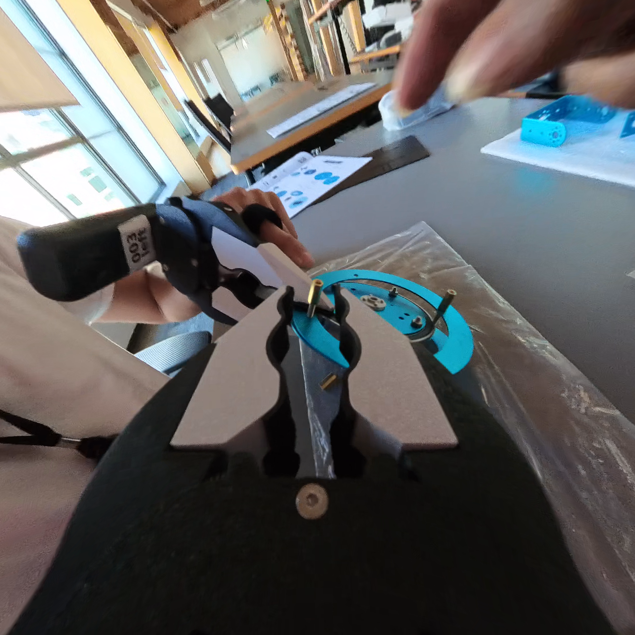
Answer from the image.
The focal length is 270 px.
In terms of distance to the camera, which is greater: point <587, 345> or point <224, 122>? point <224, 122>
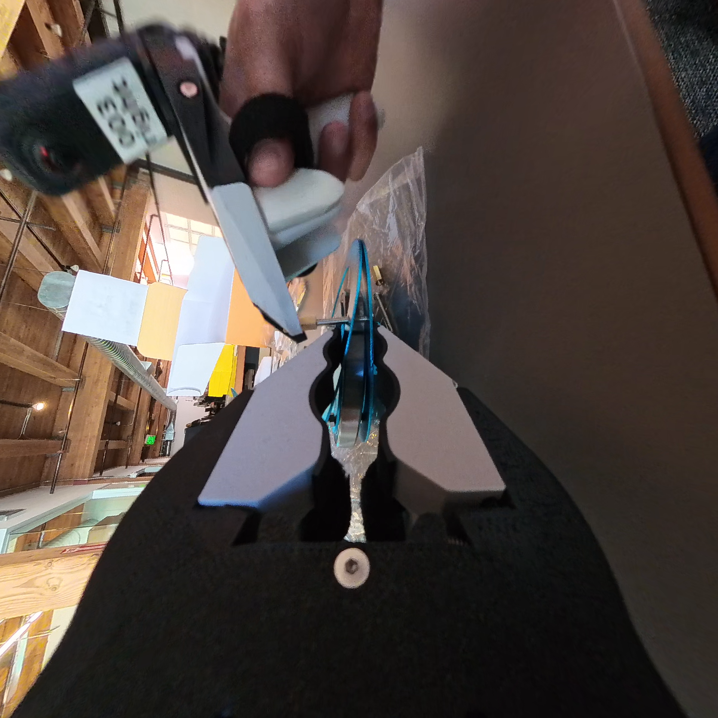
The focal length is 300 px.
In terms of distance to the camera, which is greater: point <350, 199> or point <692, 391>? point <350, 199>
